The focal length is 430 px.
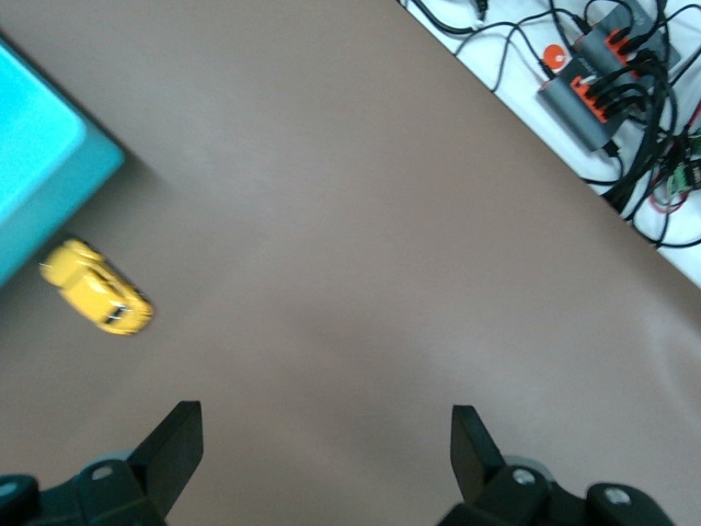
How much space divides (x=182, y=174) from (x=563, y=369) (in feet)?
1.563

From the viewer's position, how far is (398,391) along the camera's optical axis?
47.2cm

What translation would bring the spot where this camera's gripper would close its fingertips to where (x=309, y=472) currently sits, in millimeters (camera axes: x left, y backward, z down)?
(39, -301, 164)

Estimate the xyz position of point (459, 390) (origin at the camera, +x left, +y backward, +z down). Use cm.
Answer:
(-11.9, -48.0, 13.9)

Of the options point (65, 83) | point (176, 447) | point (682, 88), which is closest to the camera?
point (176, 447)

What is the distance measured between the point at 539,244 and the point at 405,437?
10.46 inches

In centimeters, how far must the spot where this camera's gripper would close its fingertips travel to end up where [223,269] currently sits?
31.3

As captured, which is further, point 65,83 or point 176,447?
point 65,83

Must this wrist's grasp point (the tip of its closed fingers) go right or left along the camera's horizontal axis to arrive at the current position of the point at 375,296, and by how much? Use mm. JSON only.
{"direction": "right", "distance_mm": 33}

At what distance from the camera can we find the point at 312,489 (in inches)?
18.36

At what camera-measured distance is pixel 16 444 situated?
430 mm

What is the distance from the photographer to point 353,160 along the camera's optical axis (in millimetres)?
454

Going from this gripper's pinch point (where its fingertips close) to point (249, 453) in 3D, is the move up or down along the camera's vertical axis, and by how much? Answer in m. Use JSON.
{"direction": "down", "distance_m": 0.138}

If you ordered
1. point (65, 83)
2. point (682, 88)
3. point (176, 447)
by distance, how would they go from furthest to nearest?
point (682, 88) → point (65, 83) → point (176, 447)

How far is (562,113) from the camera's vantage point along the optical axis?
47.2cm

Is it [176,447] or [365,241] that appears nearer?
[176,447]

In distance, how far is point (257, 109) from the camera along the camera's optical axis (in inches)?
17.34

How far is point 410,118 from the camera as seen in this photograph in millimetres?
459

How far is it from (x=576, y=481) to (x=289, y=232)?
44.7 centimetres

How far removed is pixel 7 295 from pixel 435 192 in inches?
17.86

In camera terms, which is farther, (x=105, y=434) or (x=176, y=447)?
(x=105, y=434)

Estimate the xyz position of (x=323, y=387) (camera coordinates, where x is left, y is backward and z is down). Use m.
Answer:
(0.033, -0.462, 0.130)

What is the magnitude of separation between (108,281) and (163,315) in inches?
2.43

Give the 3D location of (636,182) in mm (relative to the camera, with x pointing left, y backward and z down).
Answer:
(-323, -480, -97)

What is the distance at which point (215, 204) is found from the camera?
17.34 inches

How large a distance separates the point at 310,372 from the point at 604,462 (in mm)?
371

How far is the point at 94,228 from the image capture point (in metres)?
0.429
